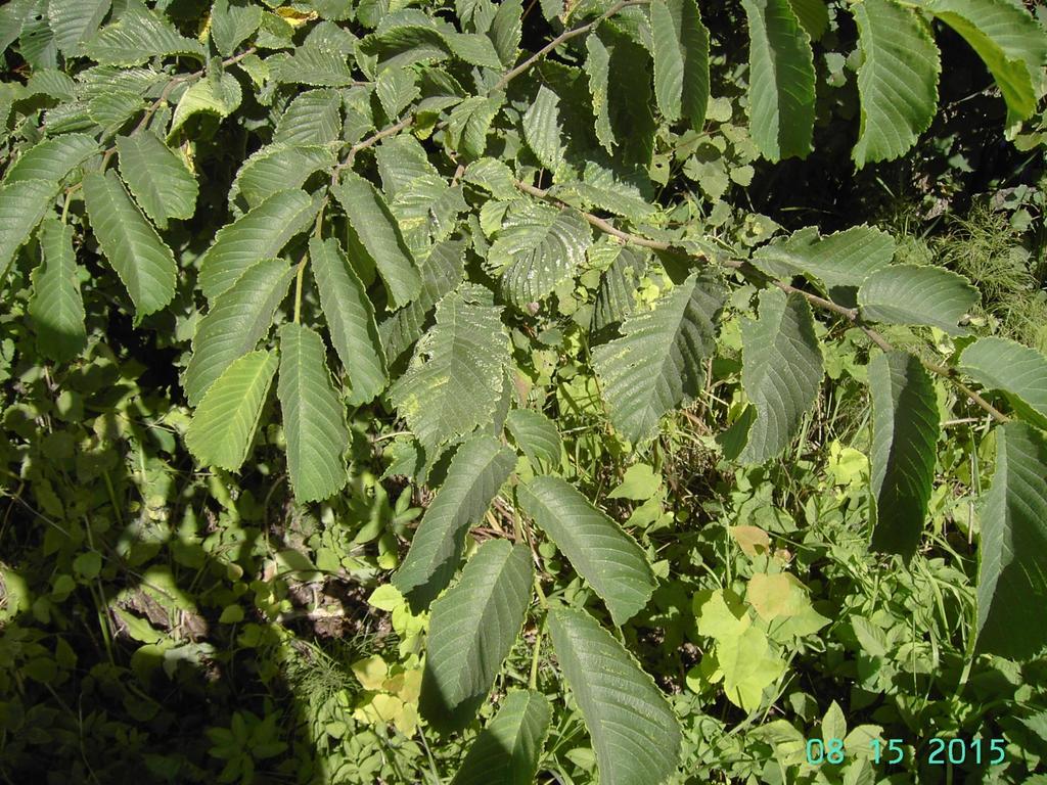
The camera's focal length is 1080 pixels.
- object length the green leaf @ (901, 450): 10 cm
